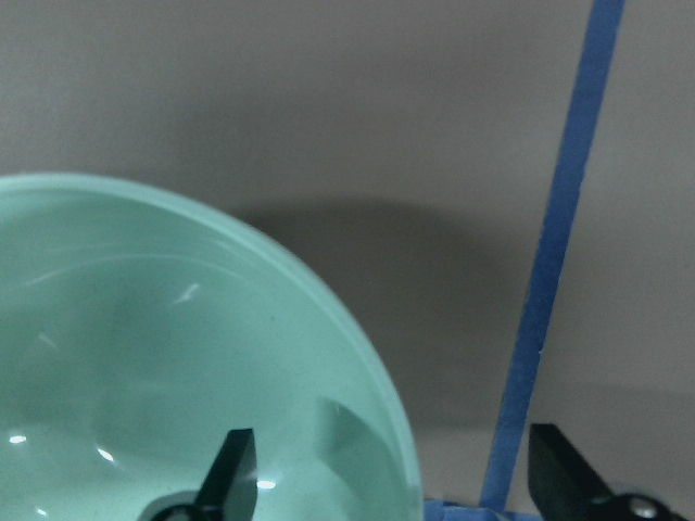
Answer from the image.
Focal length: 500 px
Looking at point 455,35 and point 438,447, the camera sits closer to point 455,35.
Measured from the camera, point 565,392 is 17.8 cm away.
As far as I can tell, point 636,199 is 16.5 cm from the camera.
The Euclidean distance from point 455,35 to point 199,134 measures 8.8 cm.
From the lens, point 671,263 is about 16.8 cm away.
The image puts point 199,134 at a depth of 16.6 cm.
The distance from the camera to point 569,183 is 16.5 cm.
